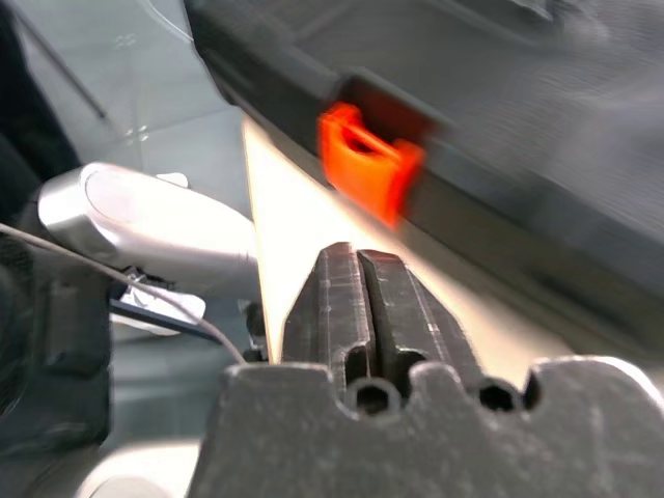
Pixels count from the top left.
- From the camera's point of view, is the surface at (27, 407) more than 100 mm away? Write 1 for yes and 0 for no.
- 1
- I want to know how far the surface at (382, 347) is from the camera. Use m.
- ~0.068 m
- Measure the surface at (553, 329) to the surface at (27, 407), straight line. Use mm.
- ~271 mm
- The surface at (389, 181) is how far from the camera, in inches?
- ~6.1 in
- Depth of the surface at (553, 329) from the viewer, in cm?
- ~15.4 cm
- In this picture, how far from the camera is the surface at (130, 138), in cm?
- ~117.1 cm
